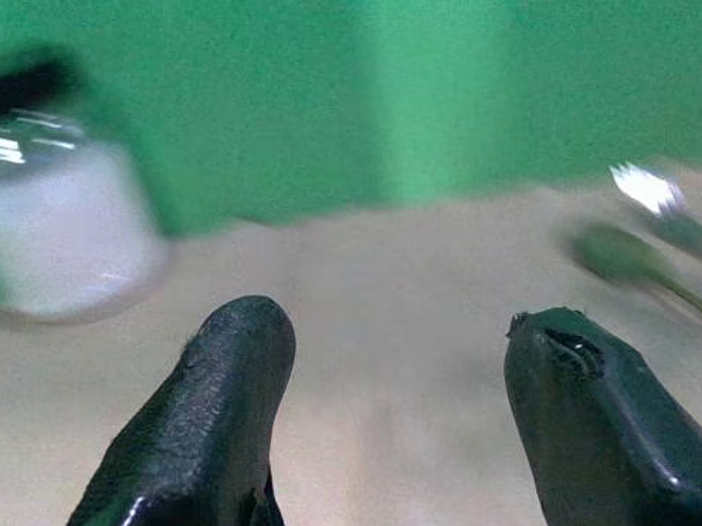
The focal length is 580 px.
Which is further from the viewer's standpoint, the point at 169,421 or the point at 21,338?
the point at 21,338

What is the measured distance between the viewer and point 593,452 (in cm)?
7.0

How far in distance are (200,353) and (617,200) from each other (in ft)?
1.206

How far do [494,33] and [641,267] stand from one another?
170 millimetres

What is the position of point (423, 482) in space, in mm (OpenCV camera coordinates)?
(30, 90, 234)

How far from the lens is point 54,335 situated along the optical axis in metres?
0.381

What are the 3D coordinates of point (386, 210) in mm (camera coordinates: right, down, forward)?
(27, -39, 435)

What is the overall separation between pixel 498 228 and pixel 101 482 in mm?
351

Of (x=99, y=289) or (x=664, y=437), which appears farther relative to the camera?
(x=99, y=289)

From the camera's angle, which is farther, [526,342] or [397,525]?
[397,525]

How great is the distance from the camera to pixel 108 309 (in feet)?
1.280

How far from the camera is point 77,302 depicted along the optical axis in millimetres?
379

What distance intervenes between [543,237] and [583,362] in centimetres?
30.4

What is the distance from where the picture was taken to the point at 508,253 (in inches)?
14.17

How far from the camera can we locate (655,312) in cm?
29.1

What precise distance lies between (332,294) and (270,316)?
10.56 inches

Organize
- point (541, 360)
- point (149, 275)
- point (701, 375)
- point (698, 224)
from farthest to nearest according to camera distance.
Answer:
point (149, 275), point (698, 224), point (701, 375), point (541, 360)

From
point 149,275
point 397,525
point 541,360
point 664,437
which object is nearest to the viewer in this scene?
point 664,437

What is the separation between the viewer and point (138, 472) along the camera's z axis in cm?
6.0

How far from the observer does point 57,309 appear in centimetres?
37.8

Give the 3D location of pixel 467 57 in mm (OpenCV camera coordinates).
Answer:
(75, -132, 375)

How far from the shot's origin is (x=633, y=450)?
6.3 cm

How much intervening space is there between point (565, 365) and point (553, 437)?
0.036 ft
